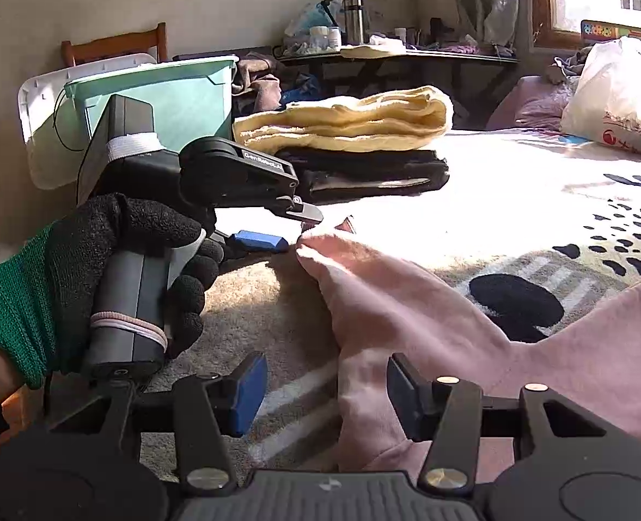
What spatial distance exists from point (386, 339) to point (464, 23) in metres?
1.997

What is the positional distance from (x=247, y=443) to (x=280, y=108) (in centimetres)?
117.9

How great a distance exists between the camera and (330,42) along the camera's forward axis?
4.363ft

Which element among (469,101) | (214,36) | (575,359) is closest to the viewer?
(575,359)

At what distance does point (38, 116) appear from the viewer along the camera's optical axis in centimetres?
108.1

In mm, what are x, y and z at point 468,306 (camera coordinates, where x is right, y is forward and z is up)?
(95, 248, -29)

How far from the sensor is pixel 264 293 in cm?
31.5

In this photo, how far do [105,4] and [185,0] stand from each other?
1.077 ft

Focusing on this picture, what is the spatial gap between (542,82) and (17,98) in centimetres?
190.5

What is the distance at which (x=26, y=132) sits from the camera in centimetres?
106.5

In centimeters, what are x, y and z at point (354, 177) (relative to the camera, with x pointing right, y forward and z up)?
(4.2, 49.1, 10.2)

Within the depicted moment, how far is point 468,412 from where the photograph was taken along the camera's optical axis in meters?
0.079

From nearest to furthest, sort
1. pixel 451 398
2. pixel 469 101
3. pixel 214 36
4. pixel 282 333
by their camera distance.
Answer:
pixel 451 398 → pixel 282 333 → pixel 214 36 → pixel 469 101

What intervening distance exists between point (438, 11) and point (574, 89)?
3.663ft

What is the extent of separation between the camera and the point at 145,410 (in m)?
0.080

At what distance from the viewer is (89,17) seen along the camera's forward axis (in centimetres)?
114.0

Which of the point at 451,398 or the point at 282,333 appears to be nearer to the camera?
the point at 451,398

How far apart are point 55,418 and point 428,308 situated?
0.227 metres

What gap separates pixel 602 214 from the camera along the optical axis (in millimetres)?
430

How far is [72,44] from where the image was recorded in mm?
1144

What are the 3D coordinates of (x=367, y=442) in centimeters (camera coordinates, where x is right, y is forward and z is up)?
(2.1, 16.4, -8.0)

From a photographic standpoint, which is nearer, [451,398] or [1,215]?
[451,398]
